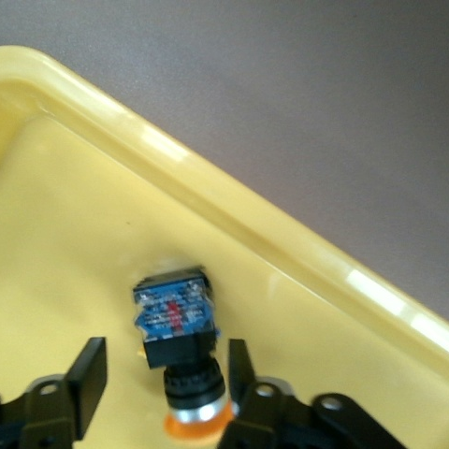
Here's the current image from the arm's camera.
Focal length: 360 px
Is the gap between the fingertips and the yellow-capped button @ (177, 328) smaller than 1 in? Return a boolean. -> true
